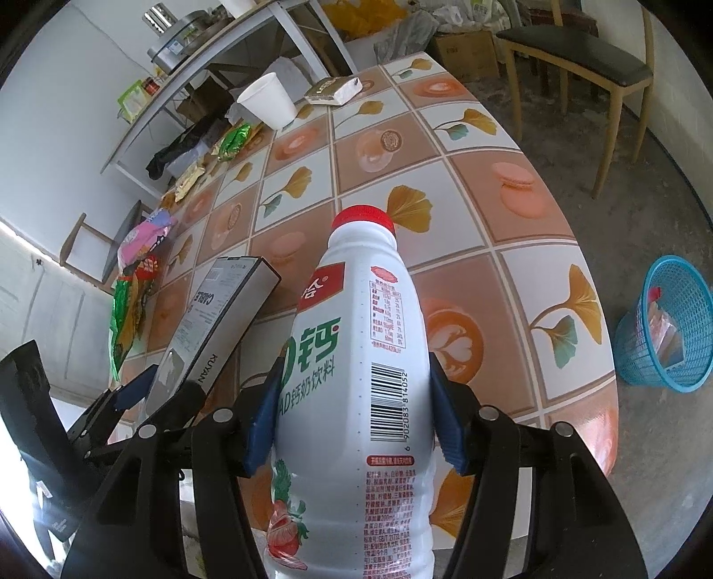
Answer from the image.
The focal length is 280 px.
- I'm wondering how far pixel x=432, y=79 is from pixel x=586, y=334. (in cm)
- 34.0 cm
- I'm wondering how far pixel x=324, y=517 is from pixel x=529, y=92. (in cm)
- 143.6 cm
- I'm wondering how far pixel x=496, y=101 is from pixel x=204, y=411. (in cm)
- 132.3 cm
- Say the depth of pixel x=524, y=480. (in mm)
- 90 mm
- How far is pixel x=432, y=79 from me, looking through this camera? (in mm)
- 264 mm
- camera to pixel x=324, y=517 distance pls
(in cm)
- 6.2 cm
